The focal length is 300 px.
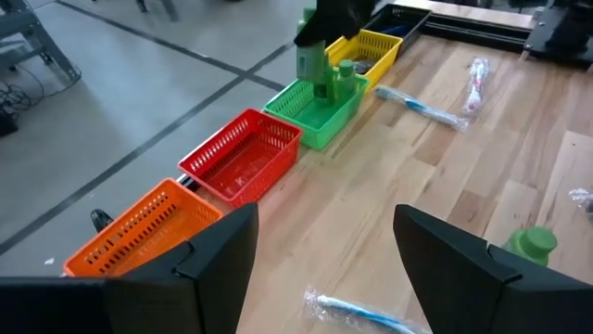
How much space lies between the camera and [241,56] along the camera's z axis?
7.971 ft

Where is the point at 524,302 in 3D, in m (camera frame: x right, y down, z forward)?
(0.040, 0.023, 0.052)

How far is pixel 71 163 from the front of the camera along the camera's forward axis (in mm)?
1803

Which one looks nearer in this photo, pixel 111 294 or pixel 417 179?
pixel 111 294

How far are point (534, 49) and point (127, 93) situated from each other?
2.468 metres

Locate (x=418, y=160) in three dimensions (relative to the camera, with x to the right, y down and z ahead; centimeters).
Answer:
(18.0, -1.4, 44.9)

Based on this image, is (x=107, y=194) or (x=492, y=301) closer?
(x=492, y=301)

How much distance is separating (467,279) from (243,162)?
430 mm

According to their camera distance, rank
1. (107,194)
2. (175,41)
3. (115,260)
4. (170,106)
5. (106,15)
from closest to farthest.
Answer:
(115,260) < (107,194) < (170,106) < (175,41) < (106,15)

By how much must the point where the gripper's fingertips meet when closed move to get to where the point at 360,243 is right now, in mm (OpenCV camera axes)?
(67, 72, 260)

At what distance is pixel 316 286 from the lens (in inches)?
13.38

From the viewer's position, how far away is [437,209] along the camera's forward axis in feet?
1.282

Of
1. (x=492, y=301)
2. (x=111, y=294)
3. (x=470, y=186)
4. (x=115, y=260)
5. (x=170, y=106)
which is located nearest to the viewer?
(x=111, y=294)

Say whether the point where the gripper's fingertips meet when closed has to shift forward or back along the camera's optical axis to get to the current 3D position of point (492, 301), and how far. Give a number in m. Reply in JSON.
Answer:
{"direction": "back", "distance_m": 0.050}

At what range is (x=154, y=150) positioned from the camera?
1796mm

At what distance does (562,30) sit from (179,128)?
6.062 ft

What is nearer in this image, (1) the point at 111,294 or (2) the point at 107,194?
(1) the point at 111,294

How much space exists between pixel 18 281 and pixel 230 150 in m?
0.448

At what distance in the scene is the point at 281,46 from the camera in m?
2.433

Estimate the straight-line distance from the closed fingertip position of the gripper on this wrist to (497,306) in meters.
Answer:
0.059

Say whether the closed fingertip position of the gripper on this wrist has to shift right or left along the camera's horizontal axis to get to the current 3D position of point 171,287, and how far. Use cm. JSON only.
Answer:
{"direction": "left", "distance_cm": 3.2}

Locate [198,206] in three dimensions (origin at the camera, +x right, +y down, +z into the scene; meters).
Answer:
(-0.125, 0.046, 0.376)

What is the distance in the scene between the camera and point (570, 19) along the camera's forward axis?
54.0 cm

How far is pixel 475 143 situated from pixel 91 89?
9.056ft

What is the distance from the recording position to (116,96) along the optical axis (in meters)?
2.248

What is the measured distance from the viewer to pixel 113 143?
6.197ft

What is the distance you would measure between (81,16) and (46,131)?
2.168 metres
